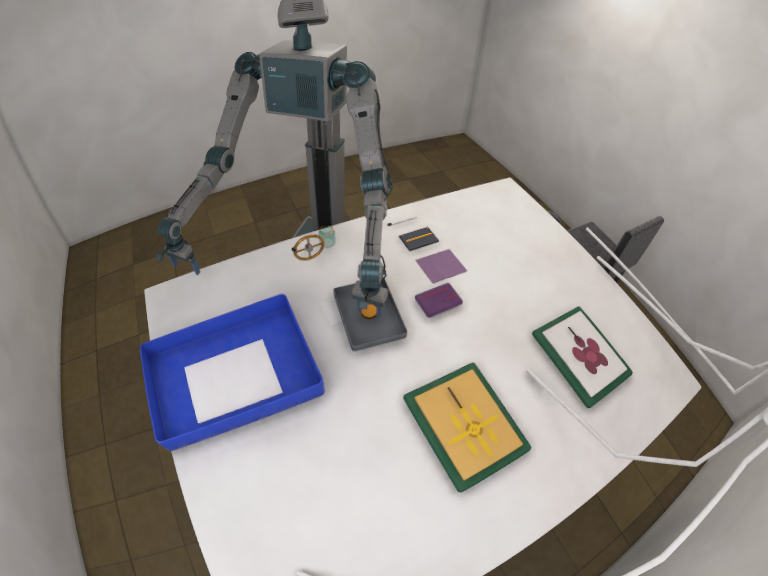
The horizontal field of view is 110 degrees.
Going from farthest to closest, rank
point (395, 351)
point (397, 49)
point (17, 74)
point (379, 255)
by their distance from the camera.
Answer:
point (397, 49) → point (17, 74) → point (395, 351) → point (379, 255)

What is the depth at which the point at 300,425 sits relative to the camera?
3.817 ft

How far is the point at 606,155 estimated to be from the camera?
2.363m

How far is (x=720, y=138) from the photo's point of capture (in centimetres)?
154.5

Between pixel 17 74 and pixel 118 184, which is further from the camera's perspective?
pixel 118 184

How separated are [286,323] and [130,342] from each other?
1395 mm

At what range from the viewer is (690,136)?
1723 mm

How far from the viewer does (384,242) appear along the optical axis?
167.7 centimetres

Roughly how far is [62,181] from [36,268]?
0.698m

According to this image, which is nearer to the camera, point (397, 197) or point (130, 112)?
point (130, 112)

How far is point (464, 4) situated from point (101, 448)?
3.982 m

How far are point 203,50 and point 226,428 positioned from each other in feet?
7.657

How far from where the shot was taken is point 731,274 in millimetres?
1740

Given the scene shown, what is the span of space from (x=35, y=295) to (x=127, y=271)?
71.6cm

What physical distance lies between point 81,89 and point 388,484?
2807mm

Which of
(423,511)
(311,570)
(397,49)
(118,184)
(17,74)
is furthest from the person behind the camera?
(397,49)

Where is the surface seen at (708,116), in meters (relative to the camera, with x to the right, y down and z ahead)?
(1.813, -0.958, 1.562)

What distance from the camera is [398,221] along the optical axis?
68.97 inches

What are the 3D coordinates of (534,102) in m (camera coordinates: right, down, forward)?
(1.193, -1.470, 2.775)

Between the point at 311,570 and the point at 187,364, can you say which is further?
the point at 187,364

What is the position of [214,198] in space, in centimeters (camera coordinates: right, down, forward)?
(-135.1, -71.3, 293.2)

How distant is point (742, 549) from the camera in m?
0.690

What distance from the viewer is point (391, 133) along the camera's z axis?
11.098ft
